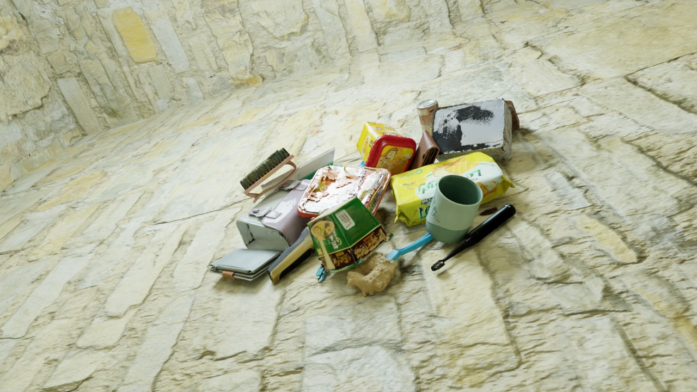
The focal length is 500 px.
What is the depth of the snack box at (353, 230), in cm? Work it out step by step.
Edges: (316, 256), (377, 219)
Physical size across the view ≈ 13.2 cm
Size in pixels = √((377 − 316)² + (256 − 219)²) = 71 px
Depth = focal length × physical size / size in pixels = 500 × 13.2 / 71 = 93.0 cm
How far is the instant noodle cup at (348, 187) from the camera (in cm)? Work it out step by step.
Edges: (304, 191), (385, 191)
Physical size across the view ≈ 17.9 cm
Size in pixels = 385 − 304 = 81 px
Depth = focal length × physical size / size in pixels = 500 × 17.9 / 81 = 110.5 cm
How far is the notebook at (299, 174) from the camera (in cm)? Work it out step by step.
Edges: (262, 189), (334, 153)
Physical size across the view ≈ 21.0 cm
Size in pixels = √((334 − 262)² + (189 − 153)²) = 80 px
Depth = focal length × physical size / size in pixels = 500 × 21.0 / 80 = 131.2 cm
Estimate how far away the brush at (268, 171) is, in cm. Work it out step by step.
Edges: (246, 195), (293, 155)
Physical size across the view ≈ 14.8 cm
Size in pixels = √((293 − 246)² + (195 − 155)²) = 62 px
Depth = focal length × physical size / size in pixels = 500 × 14.8 / 62 = 119.4 cm
